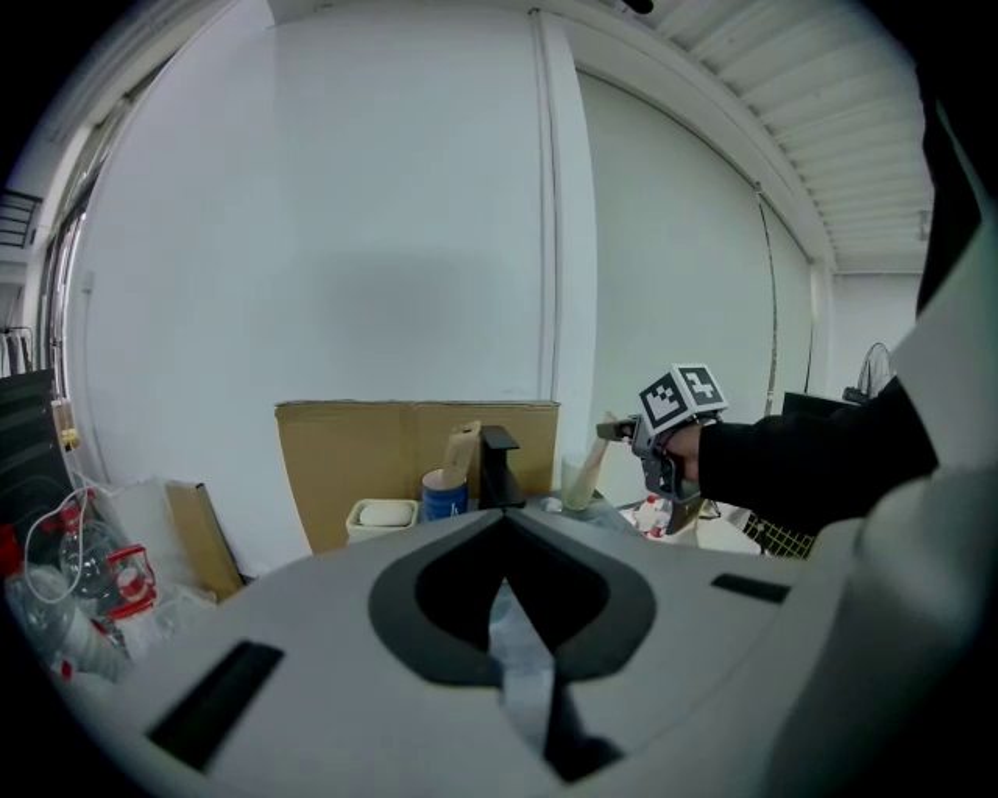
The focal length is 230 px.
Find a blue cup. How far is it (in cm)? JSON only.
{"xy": [448, 502], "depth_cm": 34.0}
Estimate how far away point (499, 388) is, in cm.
50.3
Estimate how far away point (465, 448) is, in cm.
31.6
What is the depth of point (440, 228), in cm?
42.1
